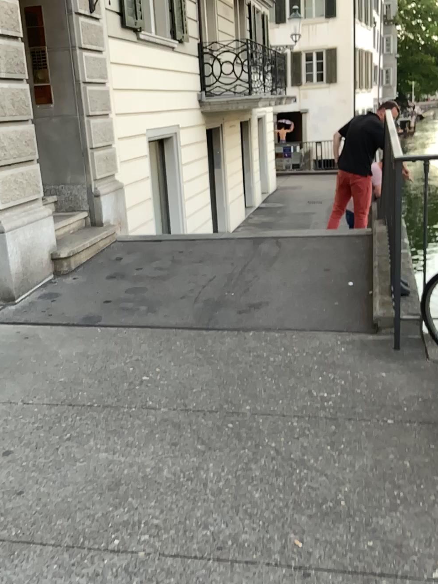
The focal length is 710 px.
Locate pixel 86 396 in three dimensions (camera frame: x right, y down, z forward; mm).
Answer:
(-687, 543, 3673)

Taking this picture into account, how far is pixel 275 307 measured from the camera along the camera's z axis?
4.95 meters

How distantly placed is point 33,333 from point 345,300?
215 cm

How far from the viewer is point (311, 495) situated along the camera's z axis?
2.68 metres

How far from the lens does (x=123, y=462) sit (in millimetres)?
2970

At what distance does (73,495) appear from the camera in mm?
2728

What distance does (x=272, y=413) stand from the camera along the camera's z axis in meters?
3.42

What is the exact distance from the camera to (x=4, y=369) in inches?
162

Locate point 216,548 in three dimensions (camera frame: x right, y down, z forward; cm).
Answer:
(-1, 87, 238)

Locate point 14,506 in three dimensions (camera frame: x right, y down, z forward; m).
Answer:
(-0.78, 0.81, 2.67)

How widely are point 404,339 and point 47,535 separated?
8.72 feet

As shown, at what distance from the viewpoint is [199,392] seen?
3661mm

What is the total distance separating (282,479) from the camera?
2.81 meters

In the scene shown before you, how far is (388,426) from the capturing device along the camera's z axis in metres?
3.23
